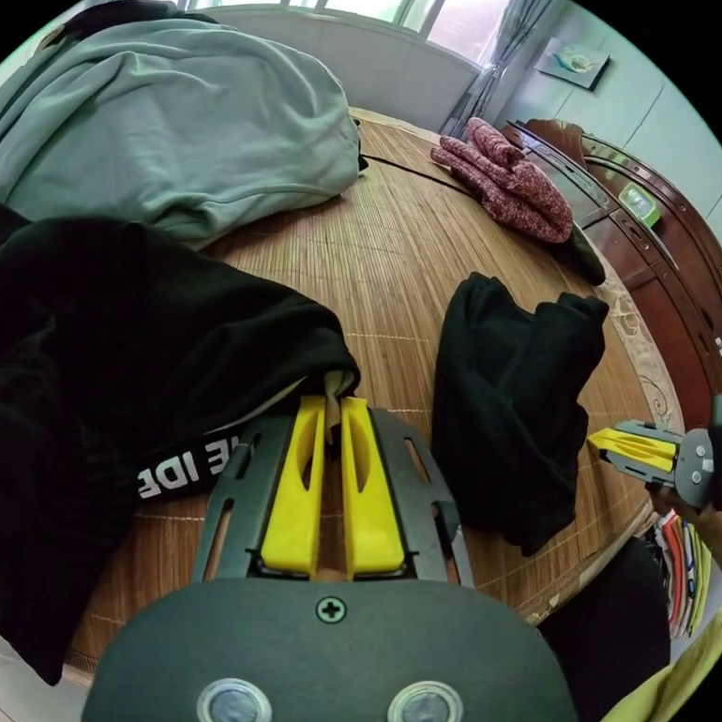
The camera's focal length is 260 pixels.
Question: Point <398, 570> or point <509, 412>, which one's closer?
Answer: point <398, 570>

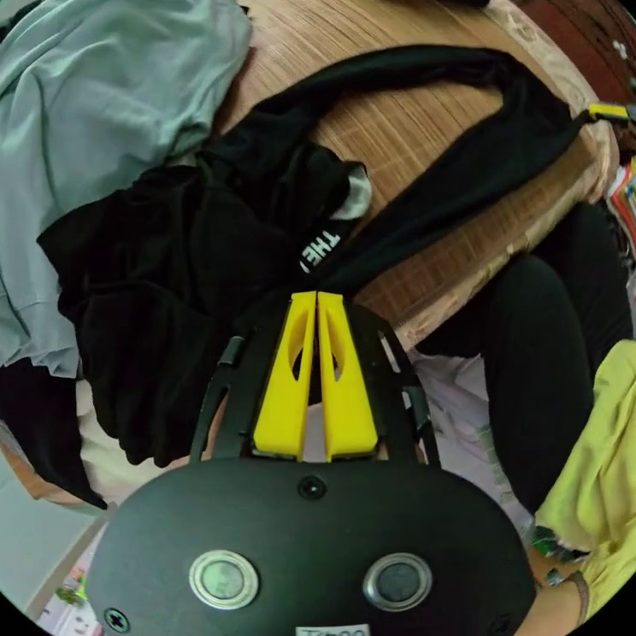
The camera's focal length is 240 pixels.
Question: Point <206, 480> or point <267, 414>, which one's closer?
Answer: point <206, 480>

